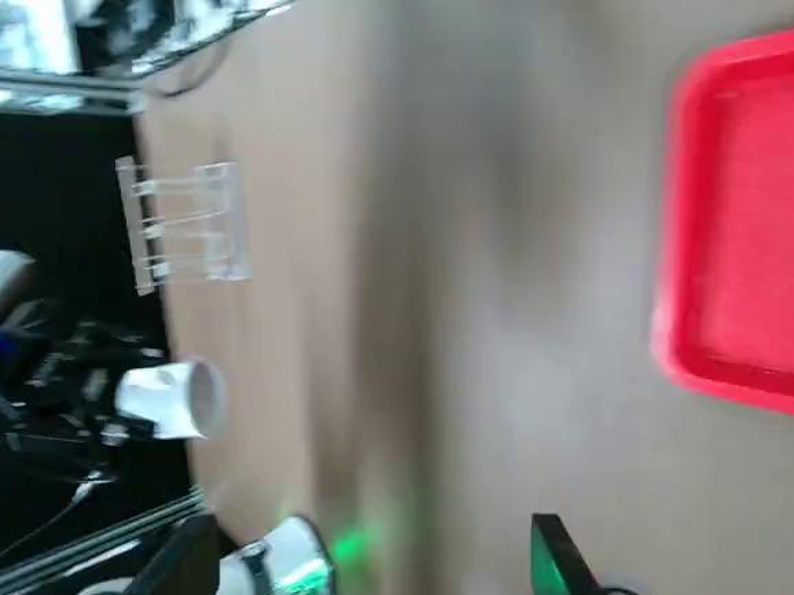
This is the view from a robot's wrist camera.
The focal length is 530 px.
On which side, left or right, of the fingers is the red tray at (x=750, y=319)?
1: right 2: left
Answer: 1: right
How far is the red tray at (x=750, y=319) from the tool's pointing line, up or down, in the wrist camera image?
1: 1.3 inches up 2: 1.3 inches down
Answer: 1: 1.3 inches up
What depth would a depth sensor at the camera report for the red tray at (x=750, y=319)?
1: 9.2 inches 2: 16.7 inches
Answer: 2: 16.7 inches
